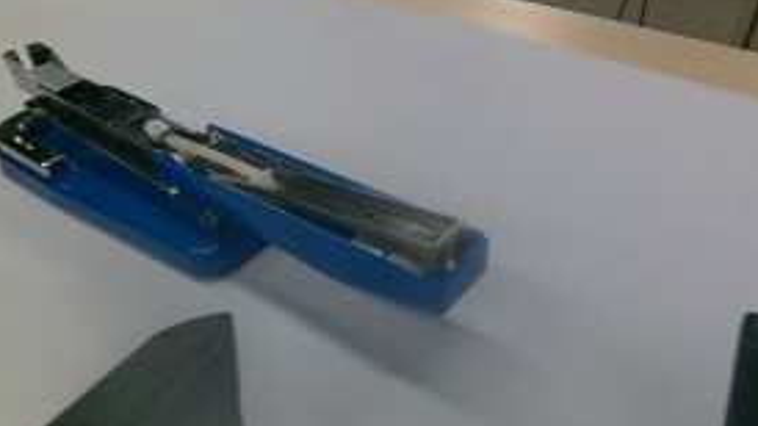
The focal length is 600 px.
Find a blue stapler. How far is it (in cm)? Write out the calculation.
Position in the image: (197, 195)
Endpoints: (197, 274), (252, 141)
Span in pixels = √((252 − 197)² + (274 − 141)²) = 144 px
Physical span ≈ 4.7 cm
Distance from the camera = focal length × physical span ÷ span in pixels = 600 × 4.7 ÷ 144 = 19.6 cm
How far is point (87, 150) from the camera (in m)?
0.22
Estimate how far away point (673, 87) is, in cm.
28.2
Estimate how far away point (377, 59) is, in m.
0.31
